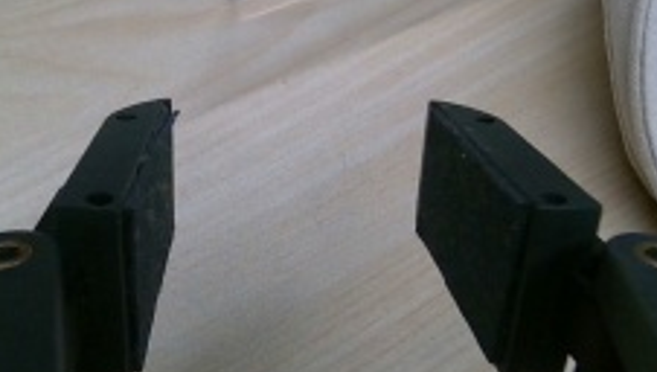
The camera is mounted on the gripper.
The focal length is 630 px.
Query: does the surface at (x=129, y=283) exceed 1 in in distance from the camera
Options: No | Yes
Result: Yes
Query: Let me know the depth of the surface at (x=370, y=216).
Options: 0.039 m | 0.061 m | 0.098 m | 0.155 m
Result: 0.155 m
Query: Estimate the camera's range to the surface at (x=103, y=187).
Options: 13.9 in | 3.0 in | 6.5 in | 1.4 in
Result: 3.0 in
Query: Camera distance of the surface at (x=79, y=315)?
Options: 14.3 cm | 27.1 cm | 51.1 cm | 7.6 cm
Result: 7.6 cm
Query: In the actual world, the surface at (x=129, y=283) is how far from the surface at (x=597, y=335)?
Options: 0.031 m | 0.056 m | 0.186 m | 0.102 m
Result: 0.056 m
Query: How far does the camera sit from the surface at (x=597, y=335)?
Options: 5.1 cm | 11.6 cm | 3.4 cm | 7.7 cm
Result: 7.7 cm
